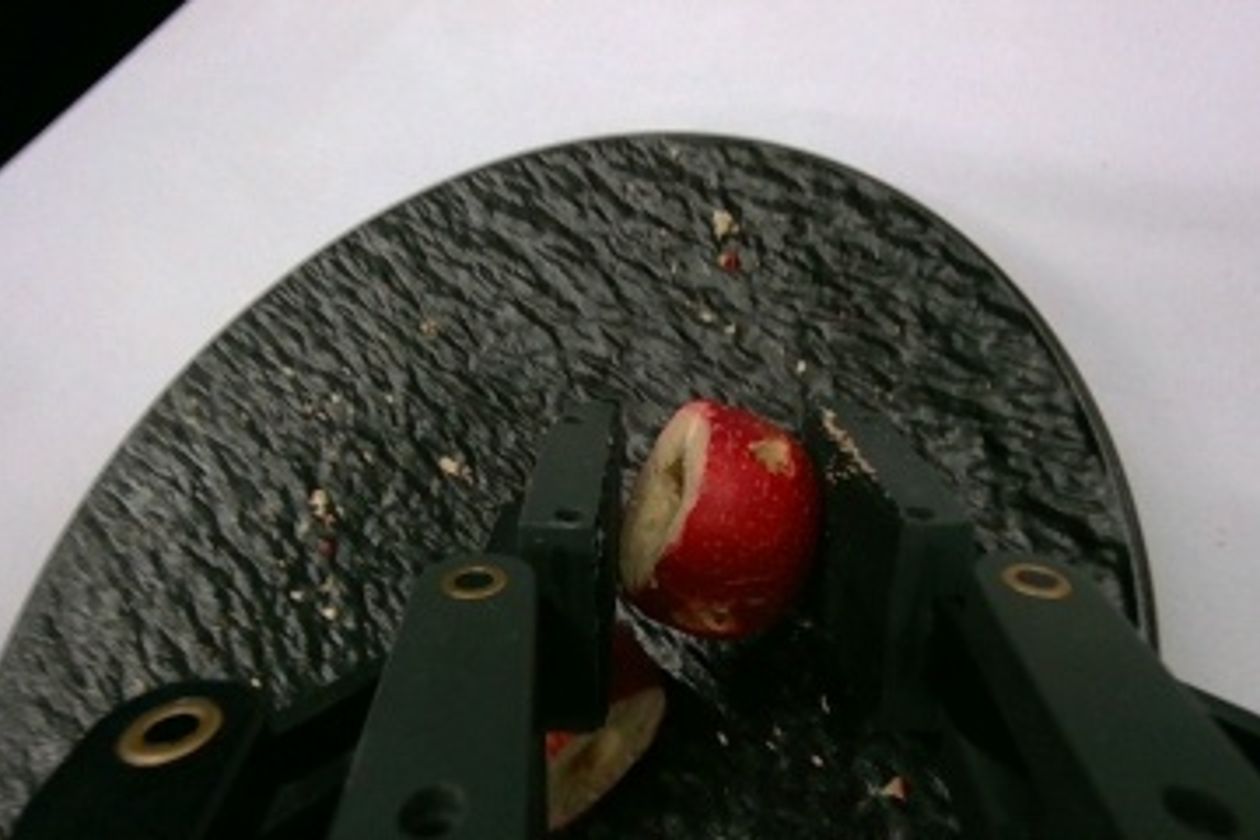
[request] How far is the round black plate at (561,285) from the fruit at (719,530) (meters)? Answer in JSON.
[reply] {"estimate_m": 0.099}
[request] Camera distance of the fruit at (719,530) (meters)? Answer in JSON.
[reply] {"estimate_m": 0.085}
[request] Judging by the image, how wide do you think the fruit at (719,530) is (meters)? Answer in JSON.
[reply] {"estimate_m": 0.023}
